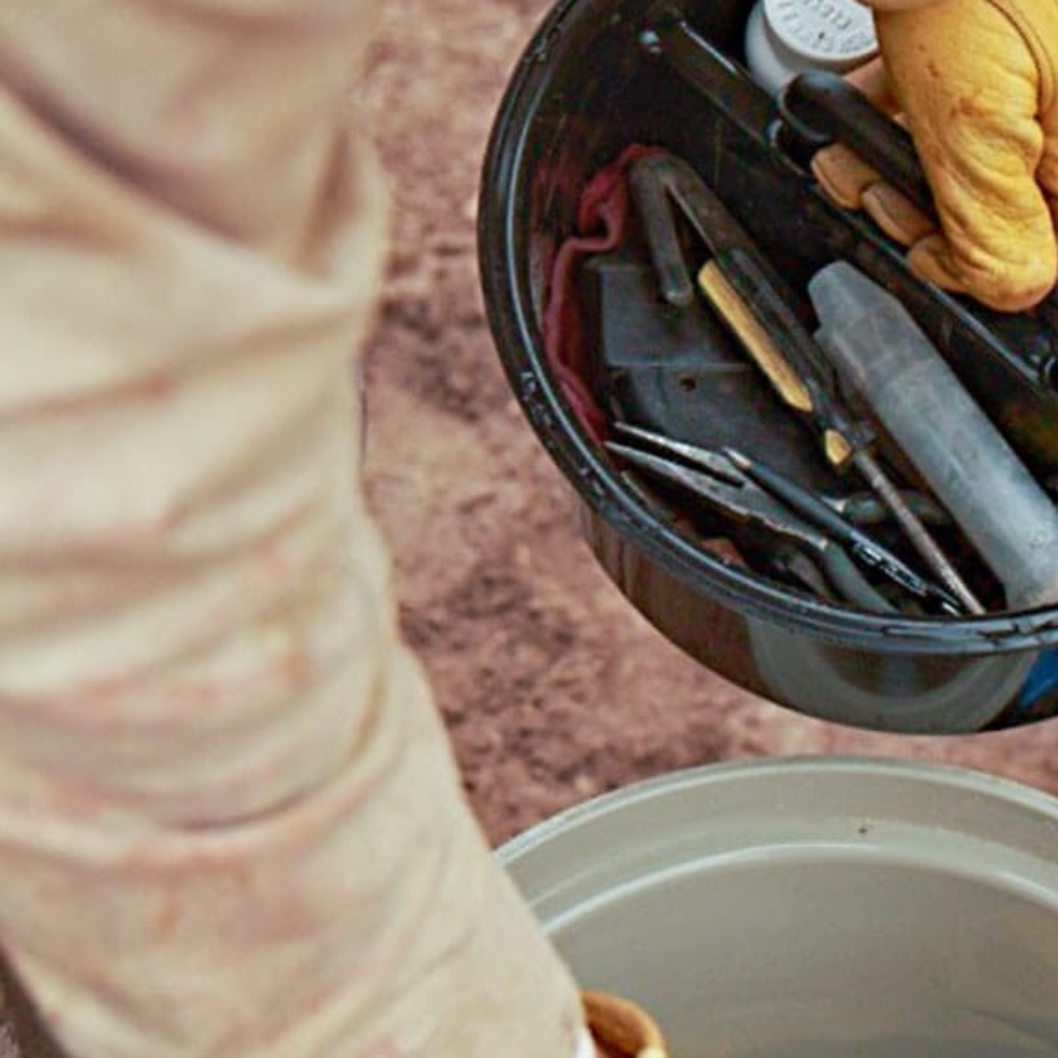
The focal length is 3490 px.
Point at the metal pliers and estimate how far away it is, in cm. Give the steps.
Location: (777, 514)
Edge pixels: (615, 427), (954, 608)
Size in pixels = sqrt((954 - 615)^2 + (608 - 427)^2) = 384 px
Real size: about 12.6 cm
Depth = focal length * real size / size in pixels = 3490 * 12.6 / 384 = 114.5 cm
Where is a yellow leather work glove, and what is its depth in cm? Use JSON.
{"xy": [1005, 72], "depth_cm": 109.4}
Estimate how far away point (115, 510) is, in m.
0.752
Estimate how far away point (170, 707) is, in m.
0.772
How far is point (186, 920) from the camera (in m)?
0.797
